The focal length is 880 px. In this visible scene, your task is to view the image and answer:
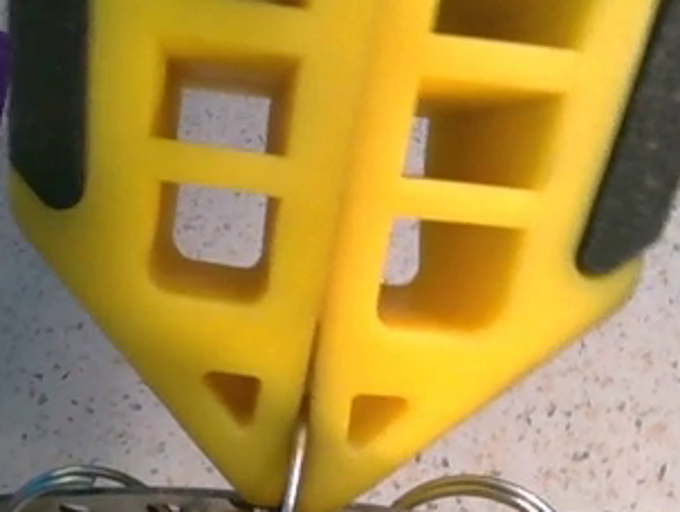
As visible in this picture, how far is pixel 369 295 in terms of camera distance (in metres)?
0.072

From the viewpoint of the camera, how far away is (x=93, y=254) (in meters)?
0.069

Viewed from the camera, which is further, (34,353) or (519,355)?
(34,353)

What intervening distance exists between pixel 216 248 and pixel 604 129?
28.0cm

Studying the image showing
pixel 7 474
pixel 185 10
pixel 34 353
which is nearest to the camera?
pixel 185 10

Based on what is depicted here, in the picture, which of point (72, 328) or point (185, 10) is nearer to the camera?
point (185, 10)

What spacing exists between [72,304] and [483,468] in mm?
160

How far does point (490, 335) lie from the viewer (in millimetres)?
74

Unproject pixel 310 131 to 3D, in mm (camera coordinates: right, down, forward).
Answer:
(-2, -9, 65)

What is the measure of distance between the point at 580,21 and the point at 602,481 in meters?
0.238

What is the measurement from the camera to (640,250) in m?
0.072

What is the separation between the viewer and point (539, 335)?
75mm

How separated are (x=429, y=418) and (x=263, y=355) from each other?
0.016 meters

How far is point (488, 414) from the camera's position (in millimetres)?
293

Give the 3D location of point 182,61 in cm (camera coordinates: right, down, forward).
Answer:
(-1.2, -1.5, 6.6)

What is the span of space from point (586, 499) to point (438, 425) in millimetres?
215

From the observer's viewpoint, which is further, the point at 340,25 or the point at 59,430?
the point at 59,430

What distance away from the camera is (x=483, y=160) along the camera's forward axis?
7.9 centimetres

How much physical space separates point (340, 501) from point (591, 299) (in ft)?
0.096

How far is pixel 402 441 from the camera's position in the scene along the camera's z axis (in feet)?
0.258

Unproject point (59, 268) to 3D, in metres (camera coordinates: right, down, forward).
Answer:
(-0.023, 0.001, 0.069)

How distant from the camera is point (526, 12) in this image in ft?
0.237

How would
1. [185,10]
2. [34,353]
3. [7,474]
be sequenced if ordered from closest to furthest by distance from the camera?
1. [185,10]
2. [7,474]
3. [34,353]
